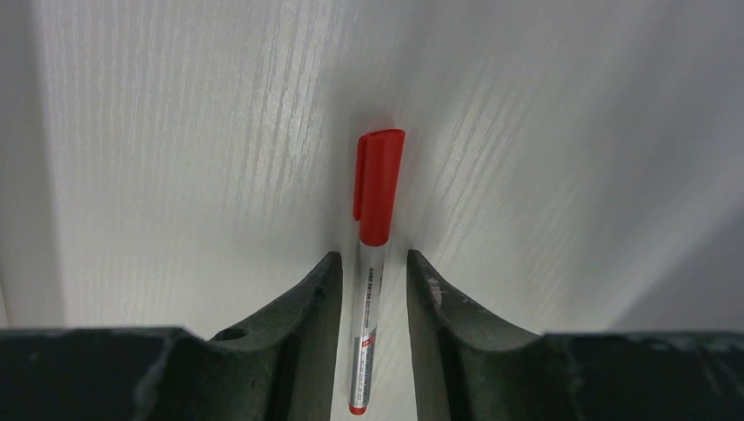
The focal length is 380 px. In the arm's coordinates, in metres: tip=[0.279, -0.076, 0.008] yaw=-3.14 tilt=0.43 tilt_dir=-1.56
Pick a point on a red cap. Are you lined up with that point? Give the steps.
Red cap: at (381, 144)
Spot straight below the gripper: (373, 259)
Offset right in the image ≈ 0.003 m
Offset up in the image ≈ 0.049 m
Image right, in the arm's axes = (cos(yaw), sin(yaw)) = (cos(-3.14), sin(-3.14)) = (-1.000, -0.002)
Image up, in the arm's axes = (-sin(yaw), cos(yaw)) = (0.002, -1.000)
Move = offset right · image right + offset up · image up = 0.003 · (-1.000, -0.002) + 0.049 · (0.002, -1.000) = (-0.003, -0.049) m
New position = tip + move = (0.279, -0.076) + (-0.003, -0.049) = (0.276, -0.125) m
Distance to move = √((-0.003)² + (-0.049)²) = 0.049 m
Lined up (within 0.02 m)? 0.049 ≥ 0.02, so no
